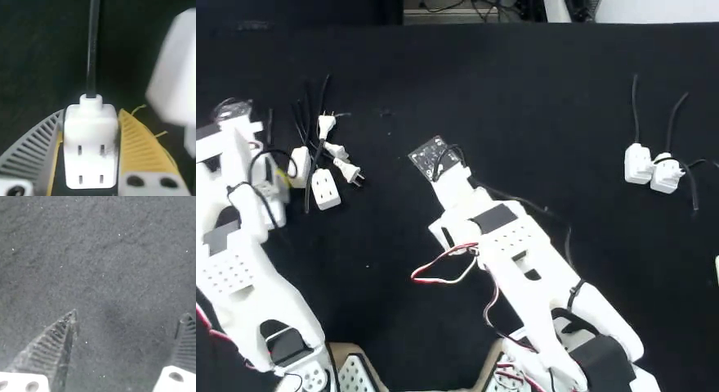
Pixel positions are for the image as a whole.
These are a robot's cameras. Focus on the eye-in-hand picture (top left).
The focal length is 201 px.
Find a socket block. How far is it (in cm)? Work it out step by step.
Pixel: (90, 147)
Edges: (63, 141), (115, 141)
Size in the image = 115 - 63 = 52 px
Real size ≈ 2.8 cm
Depth = focal length · real size / size in the image = 201 · 2.8 / 52 = 10.8 cm
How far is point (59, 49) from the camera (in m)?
0.107
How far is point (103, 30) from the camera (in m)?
0.103
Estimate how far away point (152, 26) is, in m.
0.102
